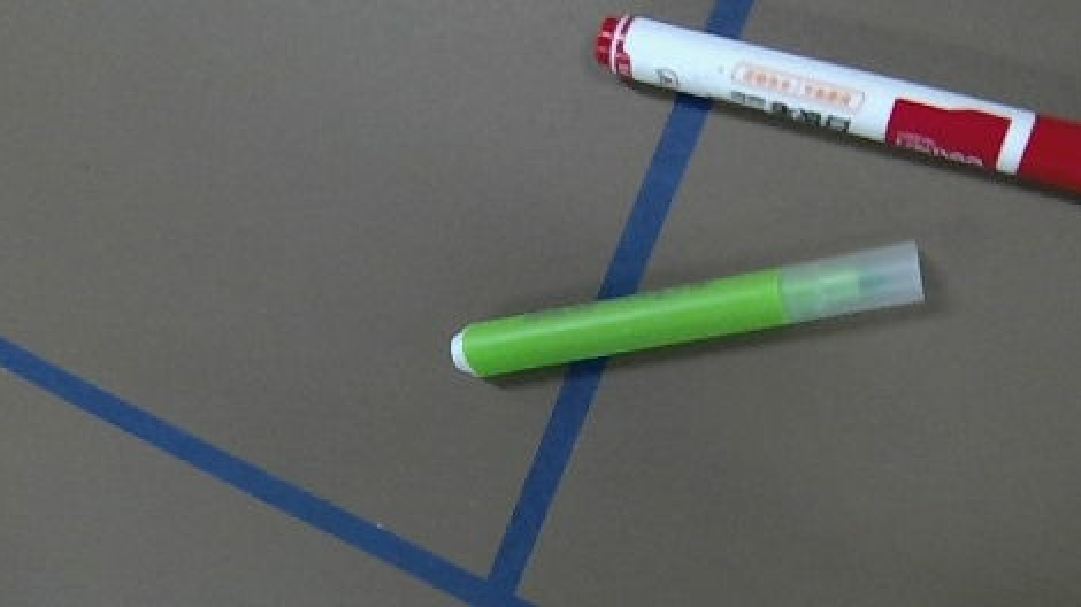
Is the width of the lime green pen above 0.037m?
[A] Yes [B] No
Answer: [B]
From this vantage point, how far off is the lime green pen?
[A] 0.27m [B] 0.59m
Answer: [A]
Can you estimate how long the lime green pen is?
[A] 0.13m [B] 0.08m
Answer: [A]
